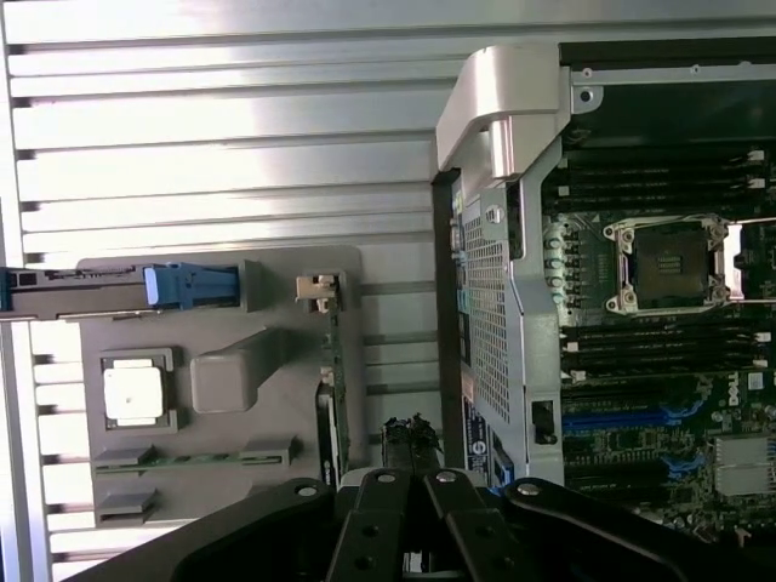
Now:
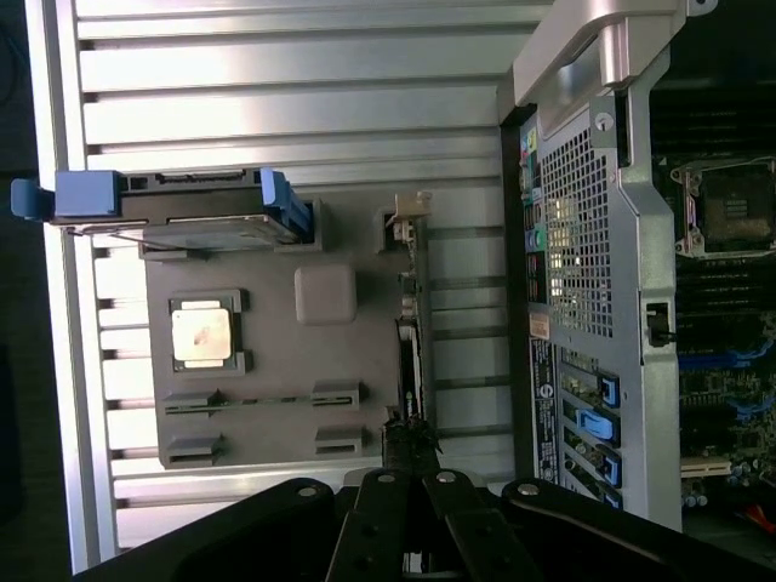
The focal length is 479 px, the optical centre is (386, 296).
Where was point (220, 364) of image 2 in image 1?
[152, 422]
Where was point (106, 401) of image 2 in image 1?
[42, 457]
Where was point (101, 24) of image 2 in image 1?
[35, 81]
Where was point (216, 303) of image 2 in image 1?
[148, 362]
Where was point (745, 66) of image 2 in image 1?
[669, 129]
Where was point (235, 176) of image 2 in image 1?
[125, 271]
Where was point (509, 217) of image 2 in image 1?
[441, 275]
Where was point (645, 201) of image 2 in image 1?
[531, 299]
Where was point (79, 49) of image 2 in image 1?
[13, 106]
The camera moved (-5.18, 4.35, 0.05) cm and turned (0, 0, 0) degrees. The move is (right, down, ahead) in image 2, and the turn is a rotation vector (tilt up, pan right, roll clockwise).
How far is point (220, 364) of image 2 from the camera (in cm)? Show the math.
Same point in image 1: (152, 422)
Lens distortion: small
Without the rotation = (152, 422) rotated by (0, 0, 0) degrees = (152, 422)
Shift in x = 152 - 220 = -68 px
Pixels from centre = 152 - 386 = -234 px
Depth = (focal length * move right - pixels from centre * move ahead) / shift = (479 * (-5.18) - (-234) * 0.05) / (-68) = (-2481.22 - (-11.7)) / (-68) = -2469.52 / (-68) = 36.3 cm
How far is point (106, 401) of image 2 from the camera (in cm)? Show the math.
Same point in image 1: (42, 457)
Lens distortion: small
Without the rotation = (42, 457) rotated by (0, 0, 0) degrees = (42, 457)
Shift in x = 42 - 106 = -64 px
Pixels from centre = 42 - 386 = -344 px
Depth = (focal length * move right - pixels from centre * move ahead) / shift = (479 * (-5.18) - (-344) * 0.05) / (-64) = (-2481.22 - (-17.2)) / (-64) = -2464.02 / (-64) = 38.5 cm
